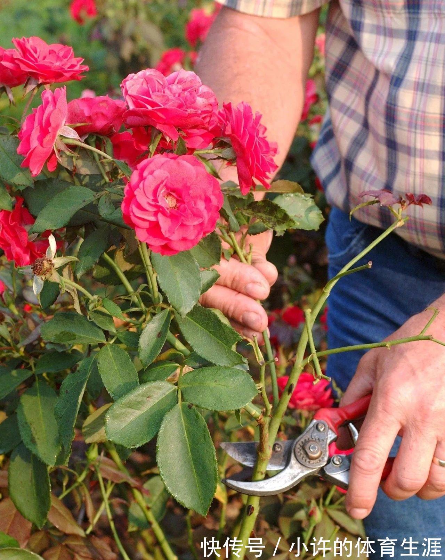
what length is the green leaf at (190, 456)
[m]
Answer: Approx. 0.072 meters
For a 0.04 meters opening, is the rose bloom at (172, 203) narrow enough? Reply YES or NO.
Answer: NO
What does the flower cluster at (145, 142) measure across (m)?
Answer: Approx. 0.189 meters
Check whether the width of the green leaf at (190, 456) is under 0.06 meters. Reply YES or NO.
Answer: YES
i wonder if the pruning shears is wider than 0.1 meters
Reply YES or NO.
Answer: NO
What distance separates the green leaf at (190, 456) from the pruning shears at (304, 453) (m)?
Answer: Approx. 0.185 meters
